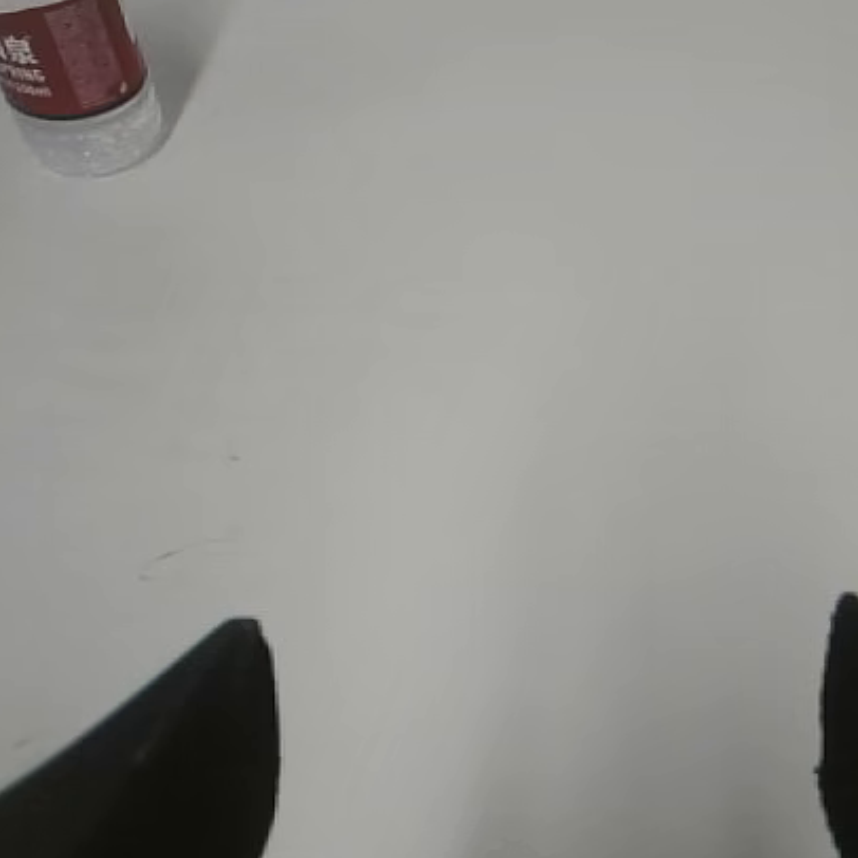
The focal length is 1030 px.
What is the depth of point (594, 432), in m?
0.40
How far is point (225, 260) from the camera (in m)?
0.45
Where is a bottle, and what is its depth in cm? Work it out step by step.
Position in the image: (64, 58)
Edge pixels: (7, 99), (134, 41)
Size in the image = sqrt((134 - 7)^2 + (99 - 41)^2) = 140 px
Physical size: about 5.8 cm
Distance from the camera = focal length * physical size / size in the image = 1030 * 5.8 / 140 = 42.7 cm
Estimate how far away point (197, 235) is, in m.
0.46
